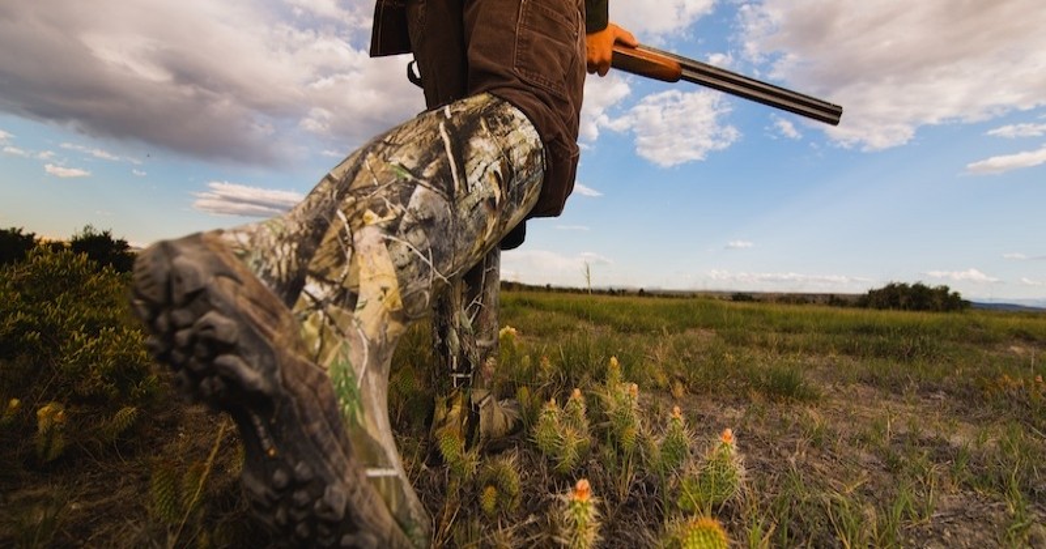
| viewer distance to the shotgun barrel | 1.98 m |
